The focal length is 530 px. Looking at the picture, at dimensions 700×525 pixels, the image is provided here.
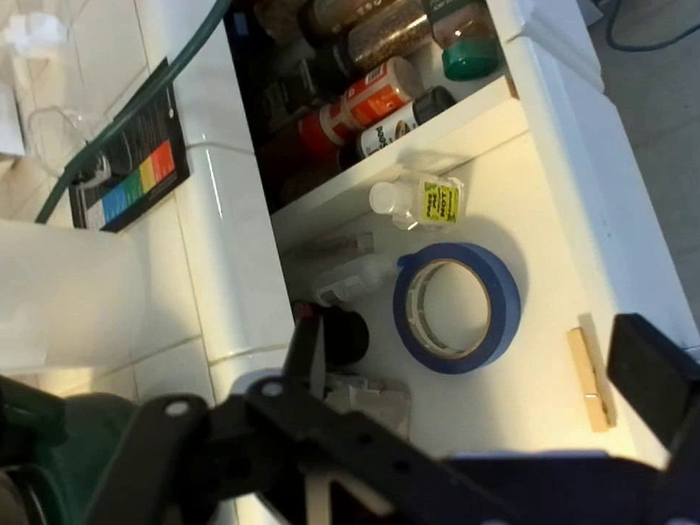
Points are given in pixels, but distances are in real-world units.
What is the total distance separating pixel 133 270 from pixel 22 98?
32.7 cm

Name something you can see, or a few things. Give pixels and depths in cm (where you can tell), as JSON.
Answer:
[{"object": "clothespin", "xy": [590, 379], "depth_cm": 36.4}, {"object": "blue tape roll", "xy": [456, 308], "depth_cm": 44.9}, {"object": "small clear bottle", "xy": [418, 202]}, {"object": "translucent bottle", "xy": [352, 278], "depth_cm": 48.6}]

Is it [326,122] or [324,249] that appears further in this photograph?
[324,249]

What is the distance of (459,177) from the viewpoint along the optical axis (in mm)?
445

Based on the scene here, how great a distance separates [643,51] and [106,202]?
0.995 meters

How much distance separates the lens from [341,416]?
9.7cm

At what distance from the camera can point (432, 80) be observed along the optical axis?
1.512 feet

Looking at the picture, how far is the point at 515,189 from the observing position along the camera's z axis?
0.412m

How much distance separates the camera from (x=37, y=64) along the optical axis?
58.6 cm

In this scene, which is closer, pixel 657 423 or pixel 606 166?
pixel 657 423

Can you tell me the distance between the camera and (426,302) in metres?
0.469

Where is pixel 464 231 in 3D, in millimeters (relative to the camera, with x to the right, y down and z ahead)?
(95, -26, 442)

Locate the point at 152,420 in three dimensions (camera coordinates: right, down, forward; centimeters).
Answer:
(-3.8, 3.0, 10.4)

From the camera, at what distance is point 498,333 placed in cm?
39.6

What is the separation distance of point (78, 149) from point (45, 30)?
0.410ft

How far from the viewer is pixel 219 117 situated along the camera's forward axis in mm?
415

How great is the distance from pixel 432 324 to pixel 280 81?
283mm

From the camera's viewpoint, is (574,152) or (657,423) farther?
(574,152)
